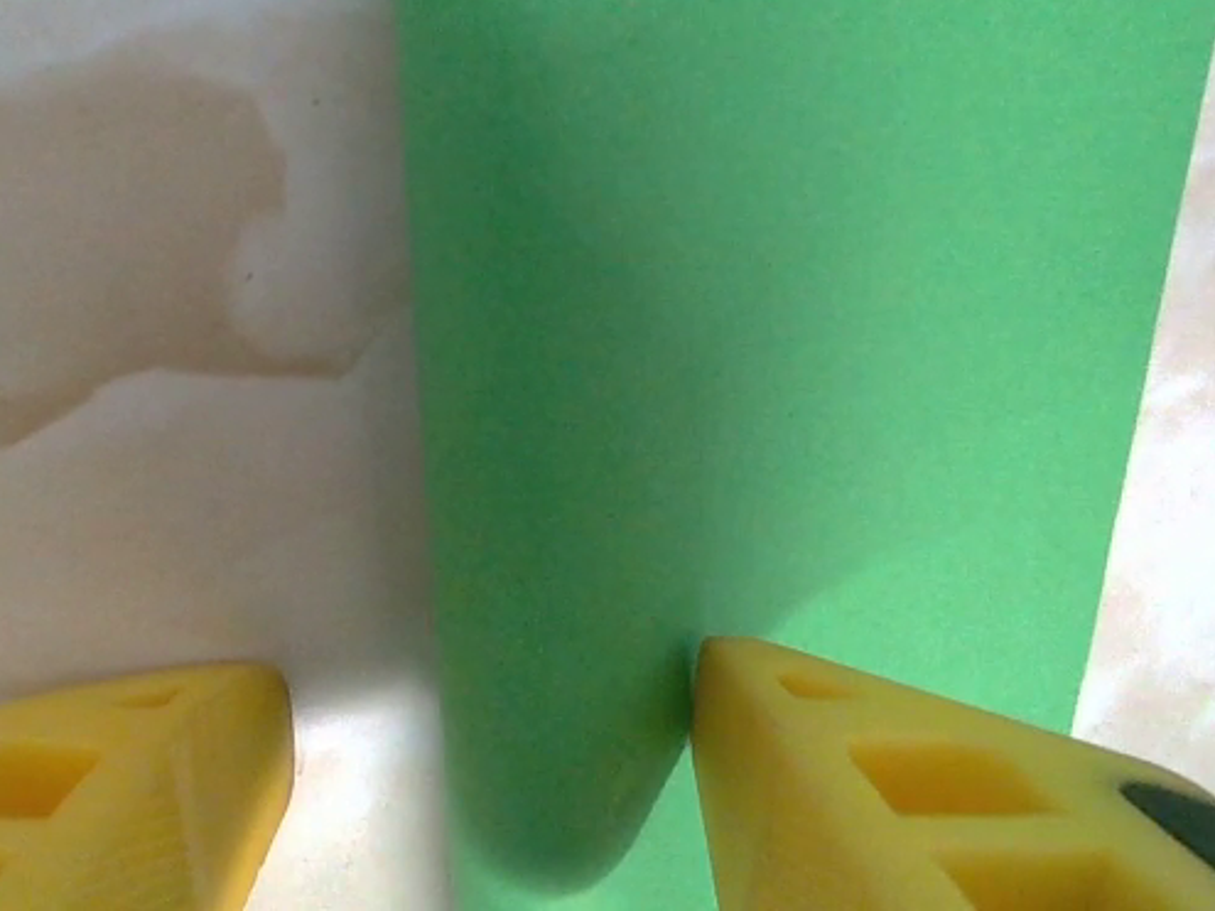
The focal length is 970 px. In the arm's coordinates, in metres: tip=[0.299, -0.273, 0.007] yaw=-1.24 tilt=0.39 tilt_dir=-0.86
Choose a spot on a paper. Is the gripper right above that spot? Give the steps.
Paper: pixel (801, 224)
Where the gripper would land: (475, 682)
Error right in the picture ≈ 0.030 m
Error up in the picture ≈ 0.045 m
Picture right, in the arm's axes = (cos(yaw), sin(yaw)) = (cos(-1.24), sin(-1.24)) = (0.325, -0.946)
Picture up, in the arm's axes = (-sin(yaw), cos(yaw)) = (0.946, 0.325)
Move = error right × picture right + error up × picture up = 0.030 × (0.325, -0.946) + 0.045 × (0.946, 0.325) = (0.052, -0.014) m
Target = tip + move = (0.299, -0.273) + (0.052, -0.014) = (0.351, -0.287) m
Distance to move = √(0.052² + (-0.014)²) = 0.054 m
Lined up (within 0.02 m)? 0.054 ≥ 0.02, so no
